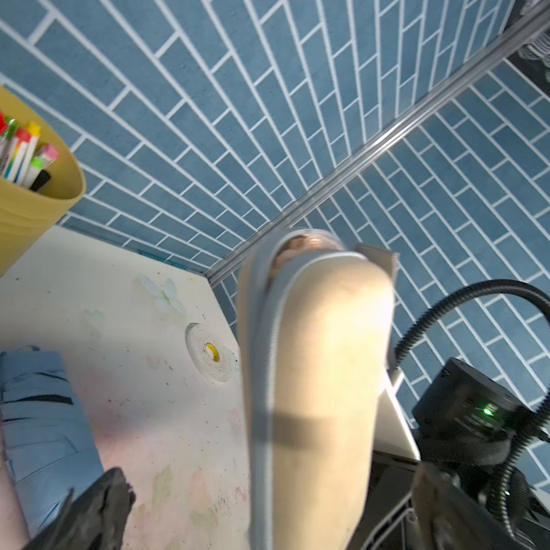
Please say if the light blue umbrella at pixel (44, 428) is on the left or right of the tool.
Left
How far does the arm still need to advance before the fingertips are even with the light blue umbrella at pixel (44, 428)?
About 0.123 meters
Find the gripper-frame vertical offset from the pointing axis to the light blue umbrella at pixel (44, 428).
0.124 meters down
